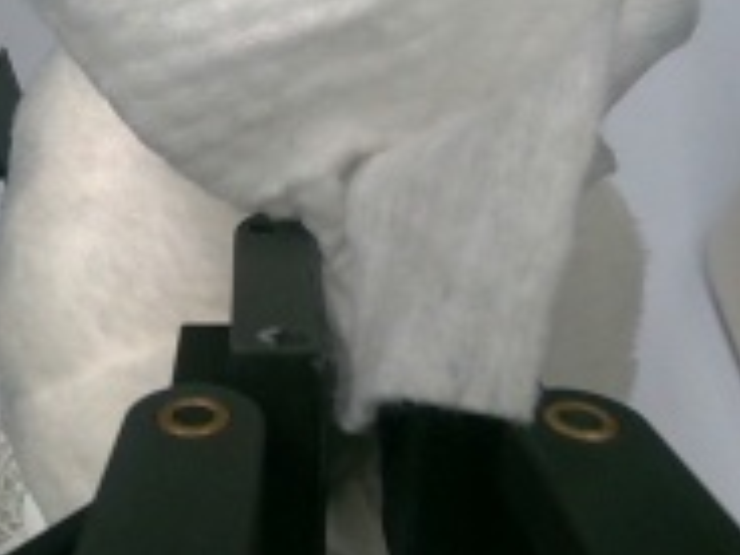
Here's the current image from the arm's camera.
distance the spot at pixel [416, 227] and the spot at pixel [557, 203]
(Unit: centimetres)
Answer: 1.3 centimetres
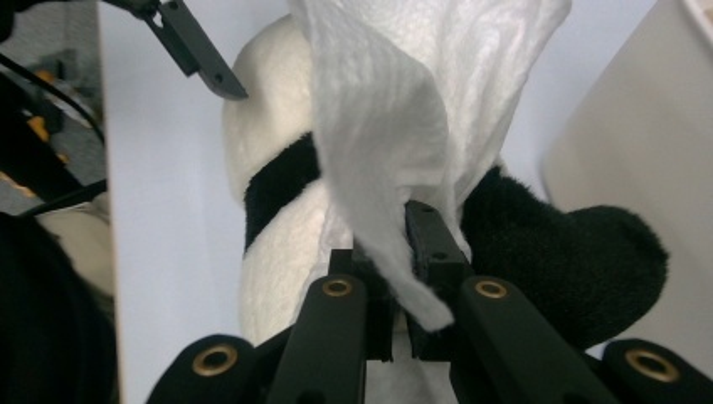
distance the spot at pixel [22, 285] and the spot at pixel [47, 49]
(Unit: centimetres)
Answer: 141.5 centimetres
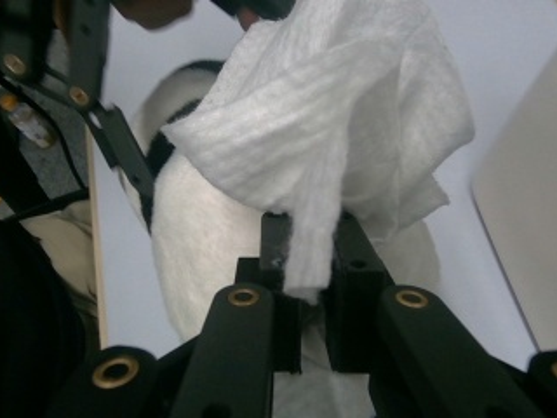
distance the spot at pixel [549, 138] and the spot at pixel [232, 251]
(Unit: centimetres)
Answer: 20.1 centimetres
